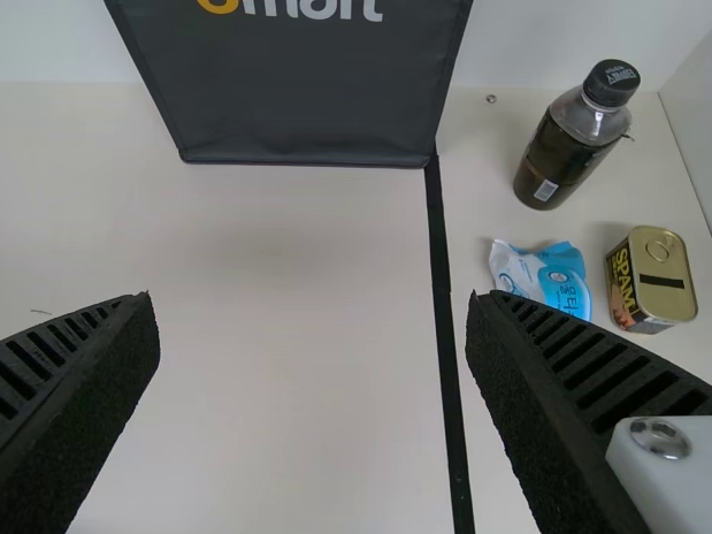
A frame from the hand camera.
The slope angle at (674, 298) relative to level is 4°.
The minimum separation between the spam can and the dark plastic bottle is 67 mm.
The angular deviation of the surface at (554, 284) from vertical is 66°.
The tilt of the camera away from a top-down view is 26°.
